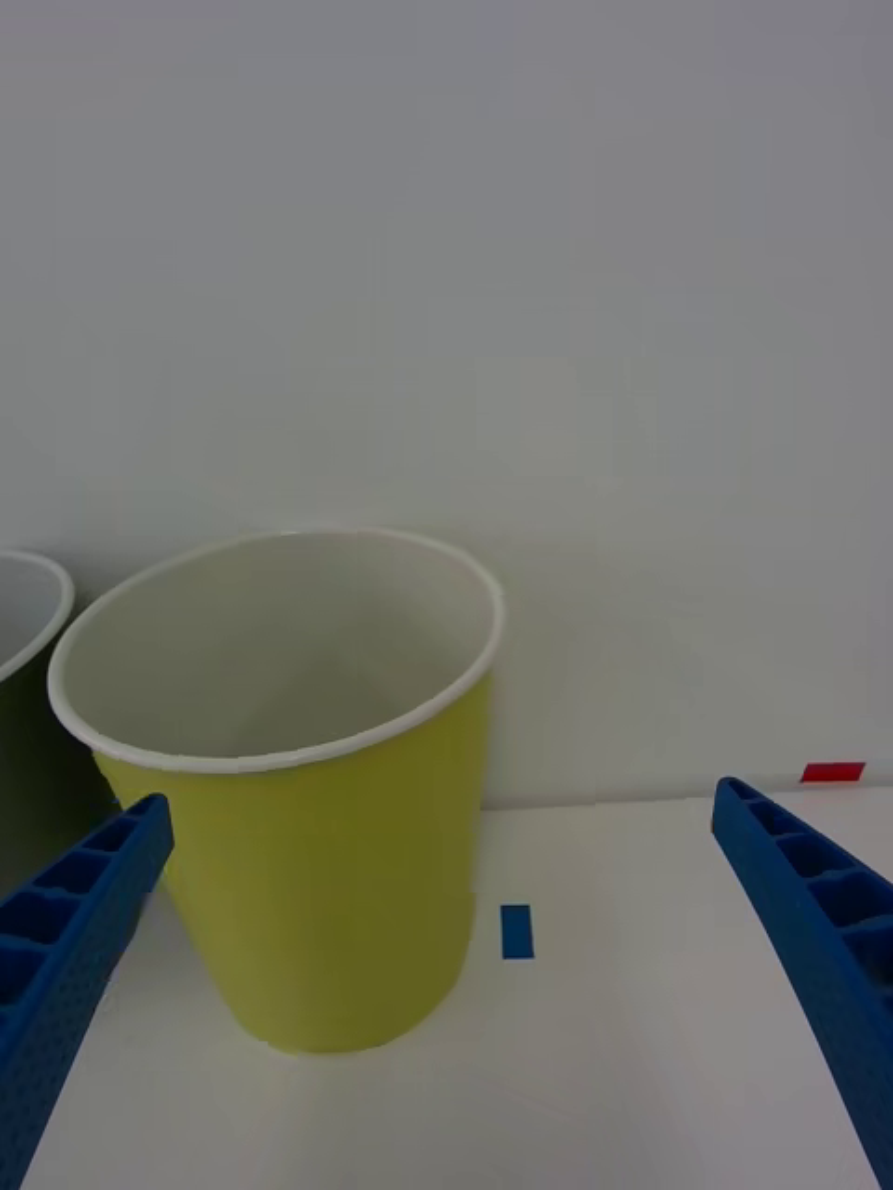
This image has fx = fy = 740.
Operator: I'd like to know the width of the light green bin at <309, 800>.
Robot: 0.173 m.
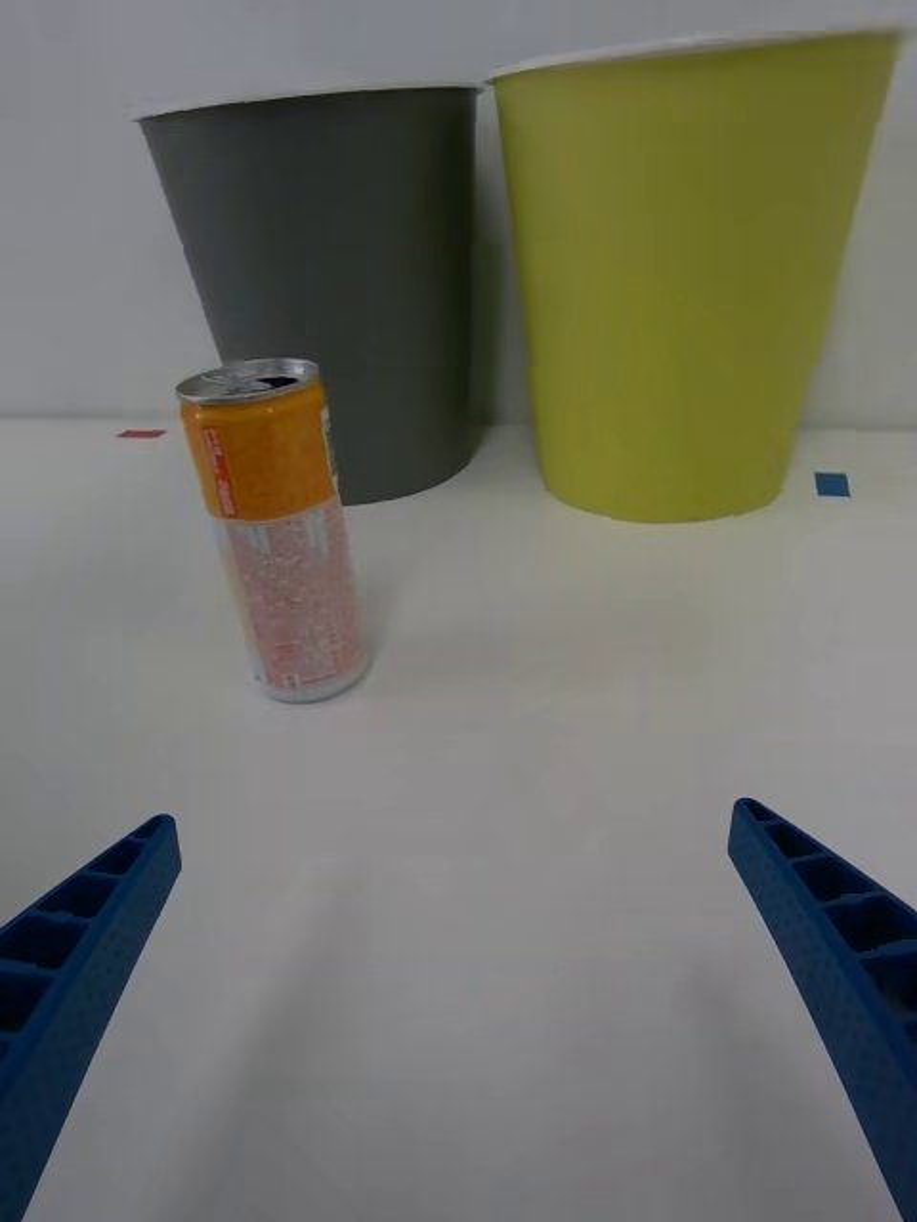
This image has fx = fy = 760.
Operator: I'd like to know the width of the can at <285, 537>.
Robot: 0.047 m.
